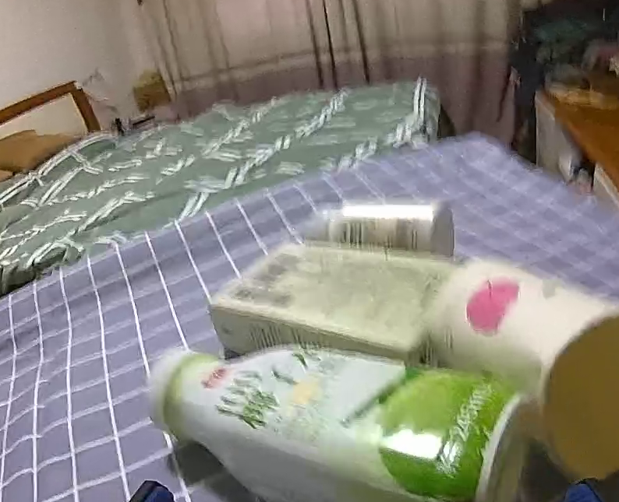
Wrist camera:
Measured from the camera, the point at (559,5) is 79 inches away.
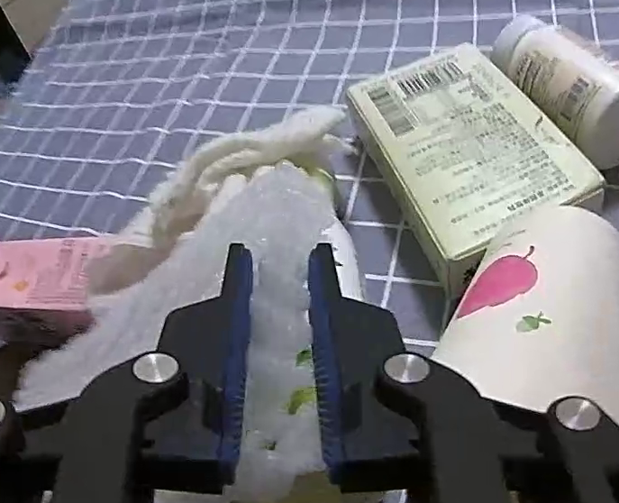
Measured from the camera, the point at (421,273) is 9 inches away.
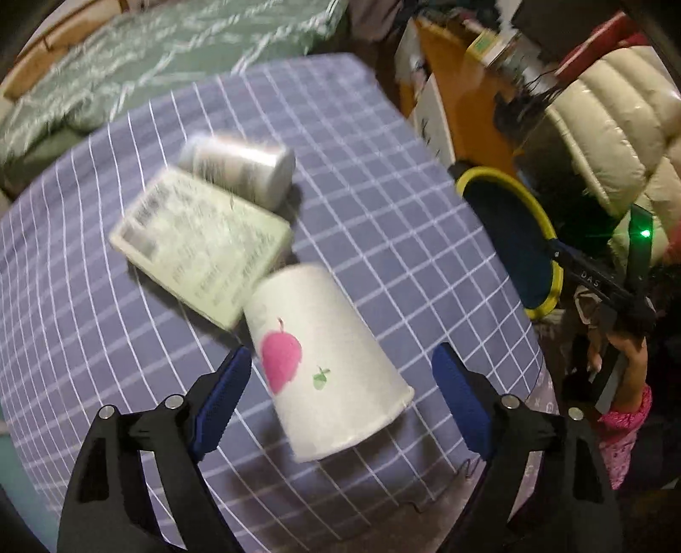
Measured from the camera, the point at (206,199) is 6 inches away.
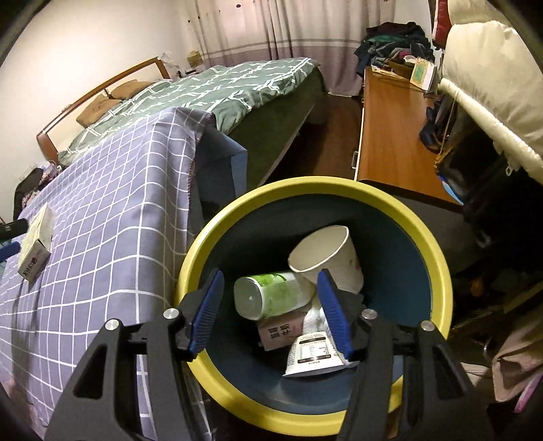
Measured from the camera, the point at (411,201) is 14 inches away.
